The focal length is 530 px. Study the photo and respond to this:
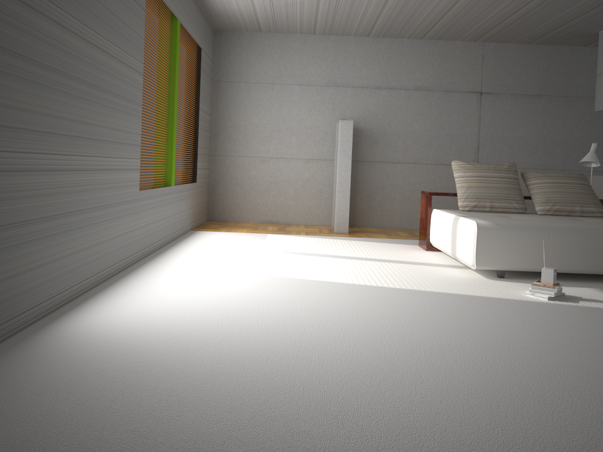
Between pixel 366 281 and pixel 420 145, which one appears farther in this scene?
pixel 420 145

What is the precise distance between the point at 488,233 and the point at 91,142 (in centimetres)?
344

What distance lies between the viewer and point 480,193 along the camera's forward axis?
6098mm

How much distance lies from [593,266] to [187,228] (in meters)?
4.80

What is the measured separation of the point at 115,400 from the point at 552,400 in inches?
71.3

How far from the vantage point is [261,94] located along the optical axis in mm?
8583

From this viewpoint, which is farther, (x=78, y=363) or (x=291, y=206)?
(x=291, y=206)

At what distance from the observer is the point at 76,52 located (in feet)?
10.9

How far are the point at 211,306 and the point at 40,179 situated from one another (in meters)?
1.32

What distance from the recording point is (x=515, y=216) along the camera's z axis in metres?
5.77

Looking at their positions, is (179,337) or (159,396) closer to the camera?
(159,396)

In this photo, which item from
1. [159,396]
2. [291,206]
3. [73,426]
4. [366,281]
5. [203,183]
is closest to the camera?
[73,426]

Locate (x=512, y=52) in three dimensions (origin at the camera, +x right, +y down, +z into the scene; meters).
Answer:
(3.49, -2.86, 8.53)

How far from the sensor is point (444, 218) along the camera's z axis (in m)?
5.83

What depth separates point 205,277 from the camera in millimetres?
4449

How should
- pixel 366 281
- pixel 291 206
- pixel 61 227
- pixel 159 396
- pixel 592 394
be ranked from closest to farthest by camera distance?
pixel 159 396 → pixel 592 394 → pixel 61 227 → pixel 366 281 → pixel 291 206

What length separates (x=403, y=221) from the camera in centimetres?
884

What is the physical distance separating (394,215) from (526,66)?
10.7ft

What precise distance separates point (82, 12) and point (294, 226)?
5559mm

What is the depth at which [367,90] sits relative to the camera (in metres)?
8.59

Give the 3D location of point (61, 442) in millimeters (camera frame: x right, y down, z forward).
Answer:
(-796, 715, 1820)

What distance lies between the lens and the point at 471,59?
8.55 m

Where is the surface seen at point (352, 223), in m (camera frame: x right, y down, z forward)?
(0.86, -0.04, 8.83)
